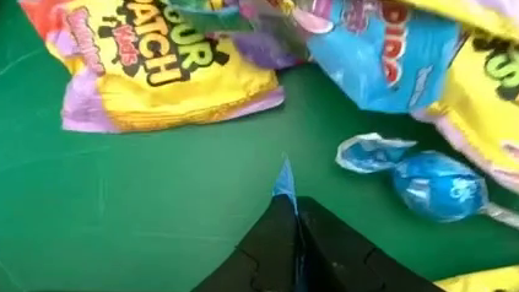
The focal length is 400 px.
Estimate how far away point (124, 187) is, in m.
0.134
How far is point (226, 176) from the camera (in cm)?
13.1
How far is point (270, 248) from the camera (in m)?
0.073
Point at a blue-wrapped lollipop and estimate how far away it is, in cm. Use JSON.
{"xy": [436, 184], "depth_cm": 10.8}
